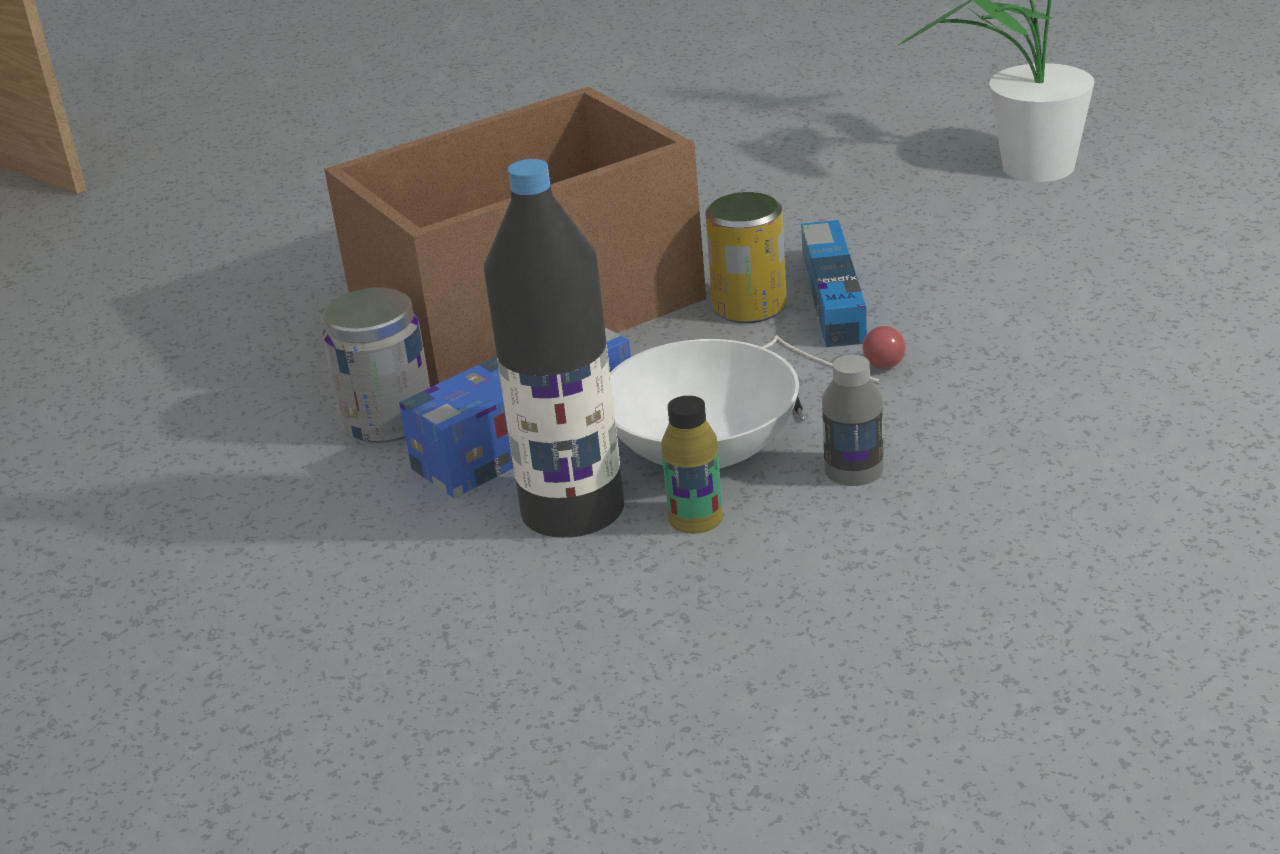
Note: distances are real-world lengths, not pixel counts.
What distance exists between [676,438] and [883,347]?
29.5 cm

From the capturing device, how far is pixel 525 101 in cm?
228.1

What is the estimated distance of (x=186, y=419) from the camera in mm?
1671

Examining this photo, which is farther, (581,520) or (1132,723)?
(581,520)

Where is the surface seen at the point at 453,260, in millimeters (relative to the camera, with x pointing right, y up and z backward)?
(-169, 151, -1603)

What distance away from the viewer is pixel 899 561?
4.555ft

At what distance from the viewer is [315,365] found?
173.8 cm

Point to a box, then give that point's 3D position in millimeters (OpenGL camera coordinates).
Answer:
[833, 284], at (186, 137, -1697)

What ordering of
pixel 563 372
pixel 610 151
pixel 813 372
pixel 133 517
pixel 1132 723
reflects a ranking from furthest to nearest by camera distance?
pixel 610 151
pixel 813 372
pixel 133 517
pixel 563 372
pixel 1132 723

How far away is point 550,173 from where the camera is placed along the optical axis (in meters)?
1.847

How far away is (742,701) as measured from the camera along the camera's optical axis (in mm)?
1265

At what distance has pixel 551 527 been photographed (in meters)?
1.452

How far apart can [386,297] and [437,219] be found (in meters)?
0.232

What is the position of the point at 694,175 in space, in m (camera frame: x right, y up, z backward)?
(0.053, 0.243, -1.710)

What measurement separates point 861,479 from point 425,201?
57.0 cm

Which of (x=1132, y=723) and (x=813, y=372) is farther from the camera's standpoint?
(x=813, y=372)

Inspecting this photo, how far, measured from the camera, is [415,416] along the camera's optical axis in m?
1.510

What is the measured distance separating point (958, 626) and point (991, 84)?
0.821m
